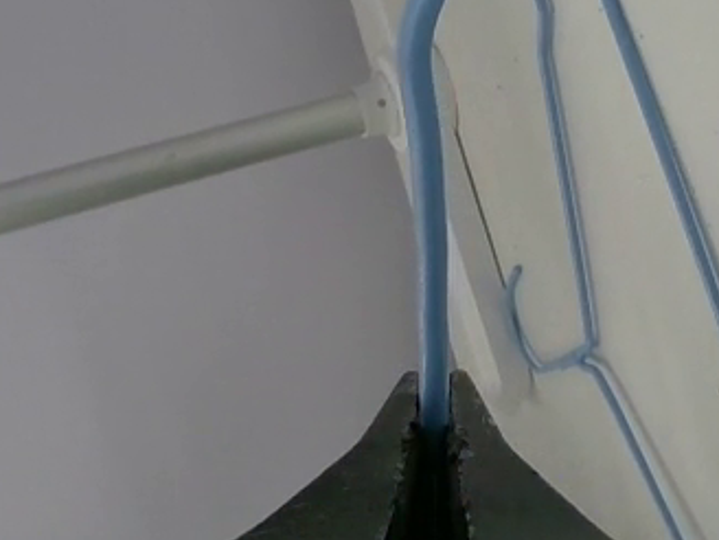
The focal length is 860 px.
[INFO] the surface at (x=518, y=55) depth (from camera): 35 cm
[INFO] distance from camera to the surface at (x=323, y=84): 67 cm
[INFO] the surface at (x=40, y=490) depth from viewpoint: 68 cm
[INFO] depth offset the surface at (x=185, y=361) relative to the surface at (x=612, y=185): 38 cm
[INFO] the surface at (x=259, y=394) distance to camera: 70 cm
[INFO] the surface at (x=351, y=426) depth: 71 cm
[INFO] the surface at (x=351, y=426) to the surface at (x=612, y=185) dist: 45 cm
